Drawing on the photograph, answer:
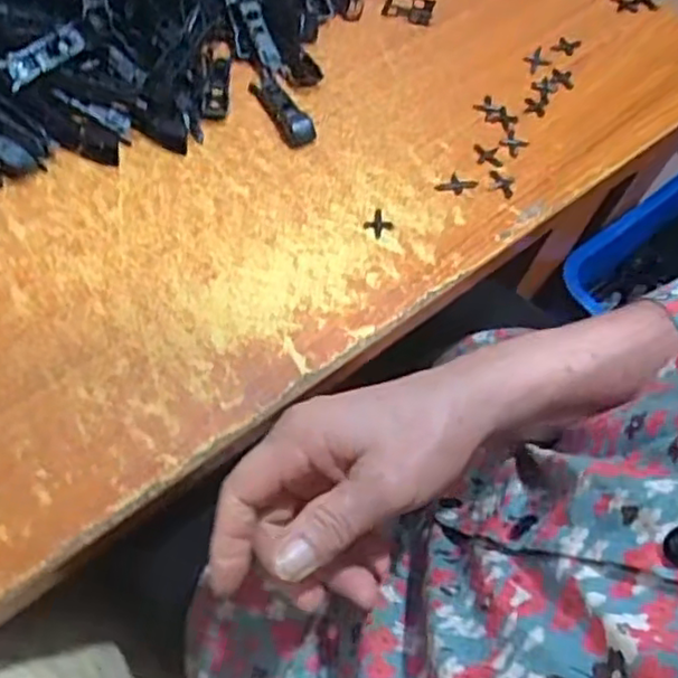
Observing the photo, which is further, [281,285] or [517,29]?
[517,29]

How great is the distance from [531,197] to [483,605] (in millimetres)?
304

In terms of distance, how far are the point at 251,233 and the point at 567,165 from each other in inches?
9.13

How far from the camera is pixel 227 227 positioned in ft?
1.529

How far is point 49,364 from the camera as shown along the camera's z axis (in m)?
0.412

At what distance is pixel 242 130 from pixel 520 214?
0.201 m

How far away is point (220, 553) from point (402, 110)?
347mm

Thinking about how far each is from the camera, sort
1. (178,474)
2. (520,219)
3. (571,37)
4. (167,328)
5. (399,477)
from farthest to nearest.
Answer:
(571,37) > (520,219) > (167,328) > (178,474) > (399,477)

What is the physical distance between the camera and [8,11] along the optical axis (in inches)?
18.11

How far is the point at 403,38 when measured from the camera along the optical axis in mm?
561

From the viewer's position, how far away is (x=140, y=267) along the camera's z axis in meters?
0.447

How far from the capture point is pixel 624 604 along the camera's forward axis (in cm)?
22.3

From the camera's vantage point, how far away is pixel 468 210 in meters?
0.492

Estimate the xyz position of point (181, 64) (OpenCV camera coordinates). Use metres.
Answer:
(-0.107, -0.187, 0.482)

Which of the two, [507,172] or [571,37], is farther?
[571,37]

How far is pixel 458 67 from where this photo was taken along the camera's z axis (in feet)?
1.823

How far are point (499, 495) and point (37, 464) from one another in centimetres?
23.9

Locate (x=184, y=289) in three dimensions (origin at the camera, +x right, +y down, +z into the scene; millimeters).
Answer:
(-96, -31, 442)

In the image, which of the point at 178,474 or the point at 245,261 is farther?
the point at 245,261

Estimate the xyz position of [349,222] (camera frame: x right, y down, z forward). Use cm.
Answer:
(0.6, -7.8, 47.7)

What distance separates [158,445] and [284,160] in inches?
8.56

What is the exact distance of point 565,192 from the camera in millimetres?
508

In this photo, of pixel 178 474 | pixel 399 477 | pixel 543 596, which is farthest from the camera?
pixel 178 474
